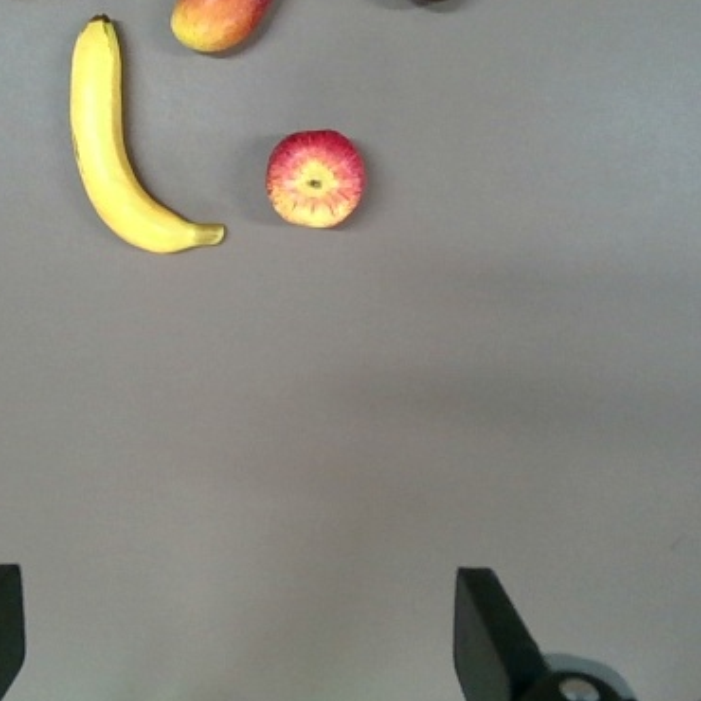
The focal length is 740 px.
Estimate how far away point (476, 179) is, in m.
0.59
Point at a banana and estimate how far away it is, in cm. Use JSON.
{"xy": [146, 224], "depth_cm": 57.5}
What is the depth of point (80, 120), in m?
0.56
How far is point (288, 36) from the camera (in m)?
0.57
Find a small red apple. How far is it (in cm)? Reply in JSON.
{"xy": [313, 173], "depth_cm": 53.2}
